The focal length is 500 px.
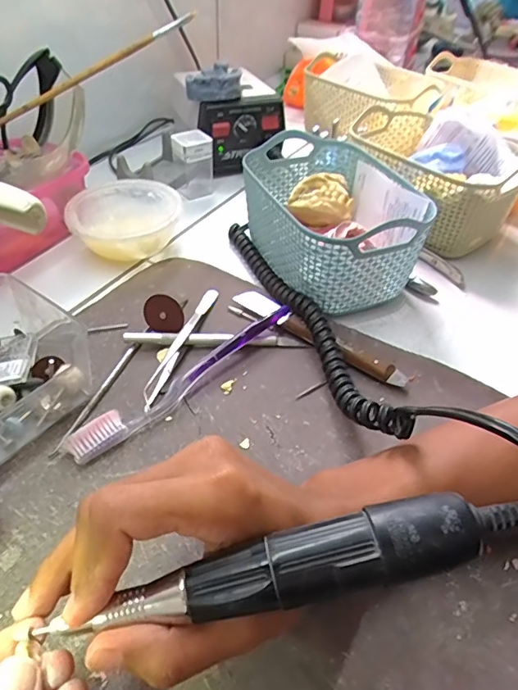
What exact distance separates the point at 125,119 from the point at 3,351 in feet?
1.518

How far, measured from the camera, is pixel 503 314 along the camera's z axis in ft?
1.522

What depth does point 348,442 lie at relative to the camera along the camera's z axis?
32.4cm

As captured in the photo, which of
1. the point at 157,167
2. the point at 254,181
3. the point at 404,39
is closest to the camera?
the point at 254,181

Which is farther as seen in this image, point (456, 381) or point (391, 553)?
point (456, 381)

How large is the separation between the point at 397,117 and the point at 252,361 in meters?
0.340

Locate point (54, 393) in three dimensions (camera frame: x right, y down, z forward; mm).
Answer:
(-134, 32, 327)

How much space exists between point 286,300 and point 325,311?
35 millimetres

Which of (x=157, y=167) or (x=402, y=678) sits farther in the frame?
(x=157, y=167)

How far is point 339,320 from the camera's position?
1.344 ft

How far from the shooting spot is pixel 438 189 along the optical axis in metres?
0.437

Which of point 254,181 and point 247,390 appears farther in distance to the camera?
point 254,181

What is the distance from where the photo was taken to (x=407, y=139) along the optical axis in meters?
0.547

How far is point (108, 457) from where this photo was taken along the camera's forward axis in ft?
1.016

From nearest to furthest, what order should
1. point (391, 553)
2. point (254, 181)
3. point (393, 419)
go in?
point (391, 553) < point (393, 419) < point (254, 181)

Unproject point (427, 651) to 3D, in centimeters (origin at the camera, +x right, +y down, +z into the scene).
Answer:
(8.1, 14.7, 23.9)

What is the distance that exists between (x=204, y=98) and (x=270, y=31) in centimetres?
45.2

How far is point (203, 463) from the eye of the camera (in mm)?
202

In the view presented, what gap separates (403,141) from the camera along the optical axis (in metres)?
0.549

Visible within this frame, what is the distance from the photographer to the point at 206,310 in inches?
16.02

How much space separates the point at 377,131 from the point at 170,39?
305 millimetres

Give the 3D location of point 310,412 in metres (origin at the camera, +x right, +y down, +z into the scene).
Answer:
(0.035, 0.046, 0.341)

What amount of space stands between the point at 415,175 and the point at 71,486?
376mm
